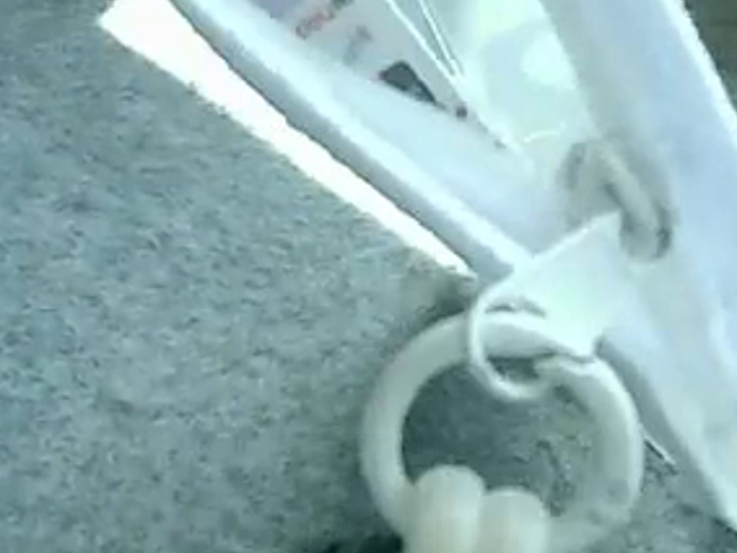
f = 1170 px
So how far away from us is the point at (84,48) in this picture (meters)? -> ~0.440 meters
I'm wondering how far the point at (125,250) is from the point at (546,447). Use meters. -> ~0.139 meters
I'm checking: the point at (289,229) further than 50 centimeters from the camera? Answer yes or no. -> No
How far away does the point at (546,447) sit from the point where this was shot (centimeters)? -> ~28.7 centimeters
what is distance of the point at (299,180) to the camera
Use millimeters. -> ~376 millimeters
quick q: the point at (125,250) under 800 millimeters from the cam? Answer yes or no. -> Yes
